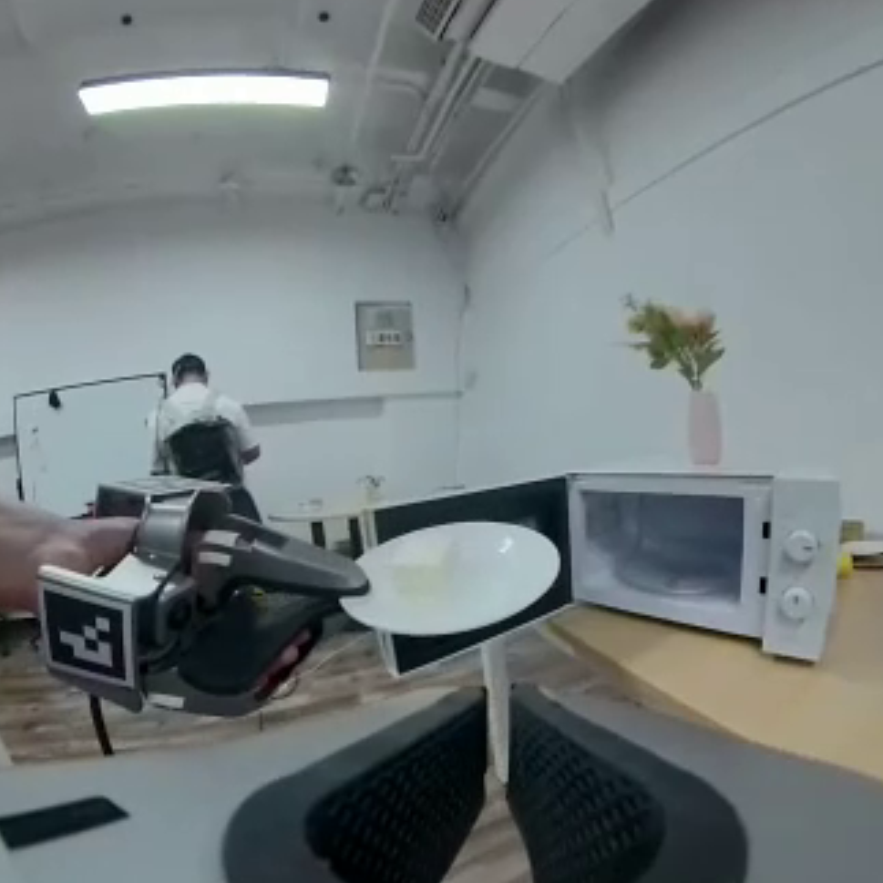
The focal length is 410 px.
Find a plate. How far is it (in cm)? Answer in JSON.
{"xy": [438, 580], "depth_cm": 26.4}
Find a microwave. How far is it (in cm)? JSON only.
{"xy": [720, 550], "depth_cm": 57.9}
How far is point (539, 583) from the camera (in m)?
0.254
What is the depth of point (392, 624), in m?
0.223
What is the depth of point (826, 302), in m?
1.013
